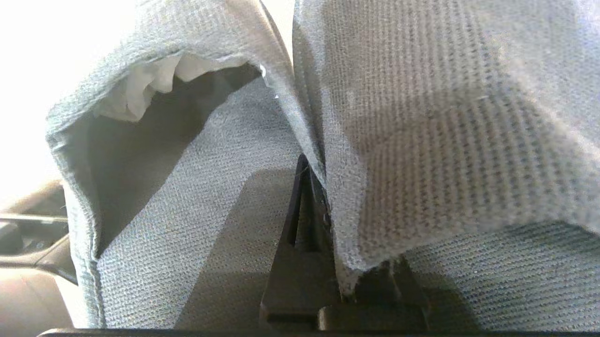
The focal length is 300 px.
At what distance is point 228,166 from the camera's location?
0.445ft
